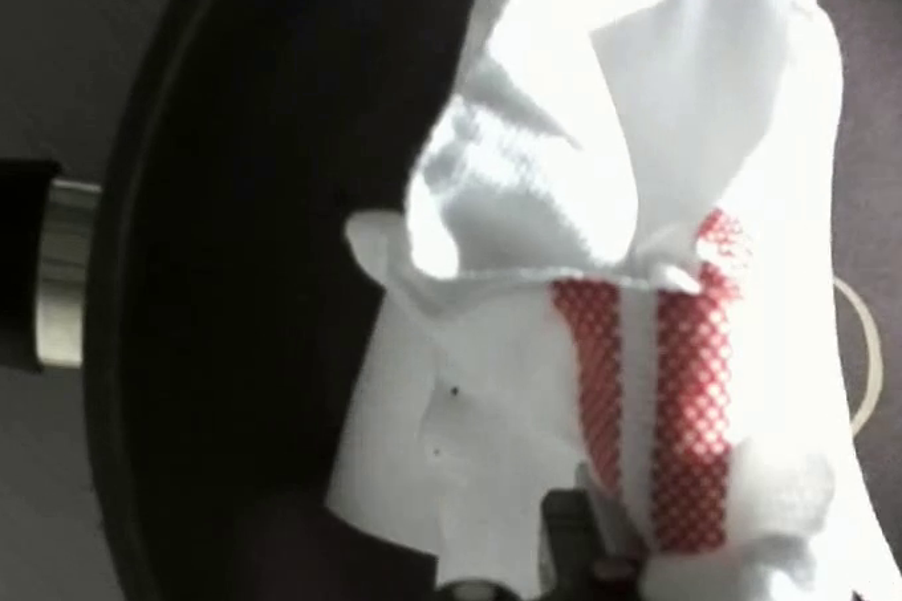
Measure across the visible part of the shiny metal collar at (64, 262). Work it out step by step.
Real size ≈ 3.8 cm
Edge pixels: (53, 366), (73, 181)
Size in the image = sqrt((73 - 53)^2 + (366 - 181)^2) = 186 px
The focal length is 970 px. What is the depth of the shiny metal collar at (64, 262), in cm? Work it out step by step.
Depth = focal length * real size / size in the image = 970 * 3.8 / 186 = 19.8 cm
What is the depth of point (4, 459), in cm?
25.1
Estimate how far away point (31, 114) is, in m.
0.229
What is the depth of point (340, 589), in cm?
25.5
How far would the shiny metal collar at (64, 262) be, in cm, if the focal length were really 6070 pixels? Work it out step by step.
Depth = focal length * real size / size in the image = 6070 * 3.8 / 186 = 124.0 cm
